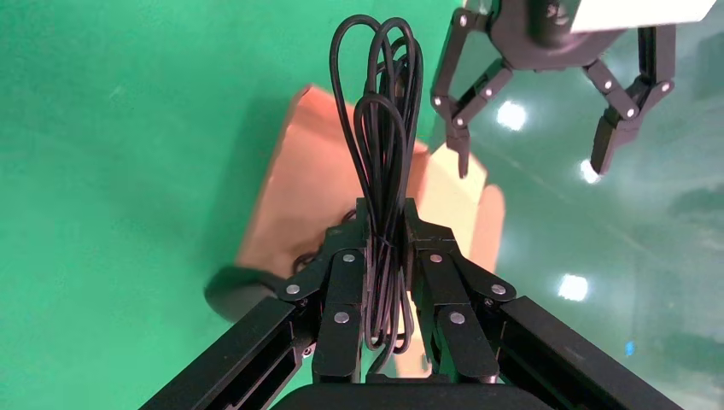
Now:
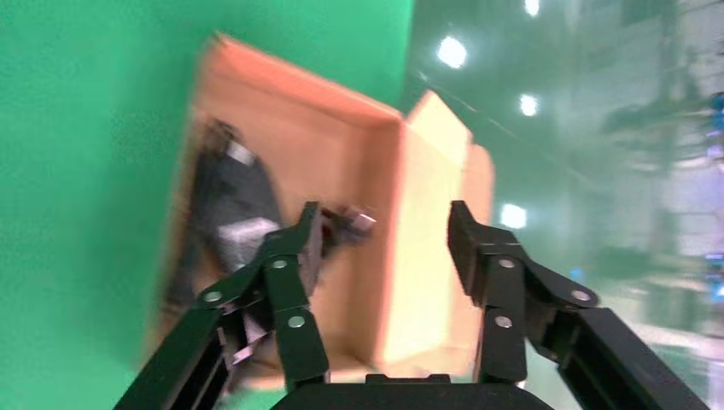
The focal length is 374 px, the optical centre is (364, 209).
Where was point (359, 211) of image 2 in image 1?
hidden
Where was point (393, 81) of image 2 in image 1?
[441, 126]
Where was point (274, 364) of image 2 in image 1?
hidden
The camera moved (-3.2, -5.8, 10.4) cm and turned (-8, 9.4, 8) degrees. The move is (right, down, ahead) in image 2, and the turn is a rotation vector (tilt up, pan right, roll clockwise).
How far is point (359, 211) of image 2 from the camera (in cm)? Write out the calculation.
In image 1: hidden, so can't triangulate
Depth by eye ≈ 37.4 cm
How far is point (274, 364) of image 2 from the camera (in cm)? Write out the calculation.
In image 1: hidden, so can't triangulate
Depth by eye ≈ 31.8 cm
